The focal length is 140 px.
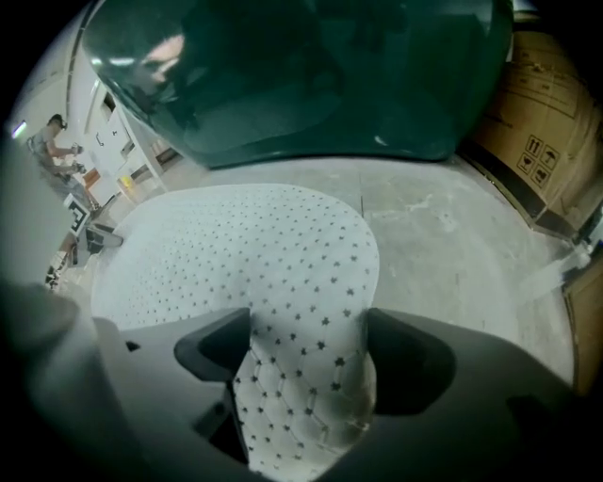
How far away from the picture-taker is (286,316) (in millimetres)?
94

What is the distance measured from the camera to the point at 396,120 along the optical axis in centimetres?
18.4

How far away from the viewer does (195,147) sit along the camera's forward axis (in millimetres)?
268

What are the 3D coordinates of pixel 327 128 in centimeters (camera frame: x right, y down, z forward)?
(4.0, -20.7, 22.2)

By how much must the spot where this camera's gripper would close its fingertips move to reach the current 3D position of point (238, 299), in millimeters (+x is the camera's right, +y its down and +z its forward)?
(-50, -2, 3)

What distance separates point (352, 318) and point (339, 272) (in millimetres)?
35

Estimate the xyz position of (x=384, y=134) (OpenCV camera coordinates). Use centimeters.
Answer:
(14.9, -20.0, 21.1)

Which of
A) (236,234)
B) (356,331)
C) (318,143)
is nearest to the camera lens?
(356,331)

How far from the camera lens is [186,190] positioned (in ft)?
0.959

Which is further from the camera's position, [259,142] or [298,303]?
[259,142]

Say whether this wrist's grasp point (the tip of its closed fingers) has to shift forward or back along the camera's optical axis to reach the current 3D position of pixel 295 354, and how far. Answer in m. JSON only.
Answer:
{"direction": "back", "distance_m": 0.028}

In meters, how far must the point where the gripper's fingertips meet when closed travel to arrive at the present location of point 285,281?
0.023

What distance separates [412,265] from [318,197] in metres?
0.143

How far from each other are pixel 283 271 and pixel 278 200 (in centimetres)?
12.3

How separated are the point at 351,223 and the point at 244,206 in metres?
0.158

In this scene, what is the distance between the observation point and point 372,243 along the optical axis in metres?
0.135

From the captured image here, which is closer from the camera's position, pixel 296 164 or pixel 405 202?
pixel 405 202

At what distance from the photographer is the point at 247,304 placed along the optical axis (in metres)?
0.100

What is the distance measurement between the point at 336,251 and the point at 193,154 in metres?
0.442

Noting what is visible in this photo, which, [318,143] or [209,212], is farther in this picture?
[318,143]

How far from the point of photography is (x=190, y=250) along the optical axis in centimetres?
15.9

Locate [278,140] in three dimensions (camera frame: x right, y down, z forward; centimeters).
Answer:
(-5.6, -20.4, 25.5)

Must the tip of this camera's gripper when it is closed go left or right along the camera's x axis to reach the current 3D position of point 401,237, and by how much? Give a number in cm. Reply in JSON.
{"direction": "right", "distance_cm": 11.9}

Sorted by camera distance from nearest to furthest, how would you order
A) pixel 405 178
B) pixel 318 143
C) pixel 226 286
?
pixel 226 286 < pixel 405 178 < pixel 318 143

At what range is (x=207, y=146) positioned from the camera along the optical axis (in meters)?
0.267

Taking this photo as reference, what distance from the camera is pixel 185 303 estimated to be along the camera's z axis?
117 millimetres

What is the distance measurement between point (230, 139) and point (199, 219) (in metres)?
0.196
